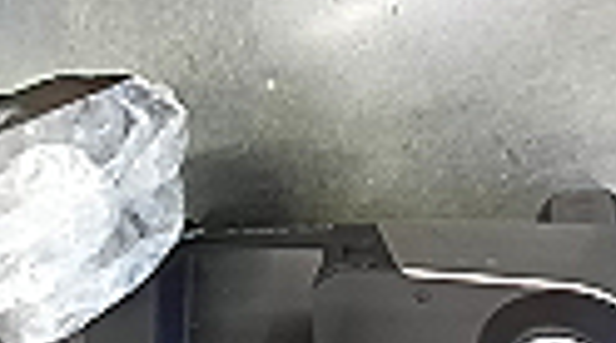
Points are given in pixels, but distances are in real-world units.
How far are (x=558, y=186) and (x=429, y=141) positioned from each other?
0.153 m

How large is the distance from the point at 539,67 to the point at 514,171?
0.392 ft

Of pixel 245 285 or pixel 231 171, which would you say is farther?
pixel 231 171

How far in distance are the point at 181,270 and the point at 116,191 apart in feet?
0.440

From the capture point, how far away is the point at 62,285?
1.221ft

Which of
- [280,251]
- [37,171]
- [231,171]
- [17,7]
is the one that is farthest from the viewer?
[17,7]

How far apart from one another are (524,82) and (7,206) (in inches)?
20.38

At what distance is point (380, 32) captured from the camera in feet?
1.917

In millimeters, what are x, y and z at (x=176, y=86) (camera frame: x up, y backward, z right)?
(146, -779, -226)

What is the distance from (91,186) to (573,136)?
0.478 m

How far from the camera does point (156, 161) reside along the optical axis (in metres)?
0.416

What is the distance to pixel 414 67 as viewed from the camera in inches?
22.22

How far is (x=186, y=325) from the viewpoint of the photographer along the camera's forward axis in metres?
0.474

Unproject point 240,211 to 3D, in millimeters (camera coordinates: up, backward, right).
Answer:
(-64, -726, -107)

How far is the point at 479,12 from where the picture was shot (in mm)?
521

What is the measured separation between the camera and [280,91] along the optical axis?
0.669 m

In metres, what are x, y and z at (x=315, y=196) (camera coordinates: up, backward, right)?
(-0.036, -0.652, 0.011)

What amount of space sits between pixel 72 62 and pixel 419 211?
0.770m

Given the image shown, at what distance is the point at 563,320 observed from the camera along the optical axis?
24.6 cm

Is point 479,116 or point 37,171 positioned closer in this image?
point 37,171

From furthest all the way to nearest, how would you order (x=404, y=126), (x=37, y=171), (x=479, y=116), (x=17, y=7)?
(x=17, y=7) > (x=404, y=126) > (x=479, y=116) > (x=37, y=171)

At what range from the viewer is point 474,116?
53.1 centimetres

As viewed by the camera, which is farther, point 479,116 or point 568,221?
point 479,116
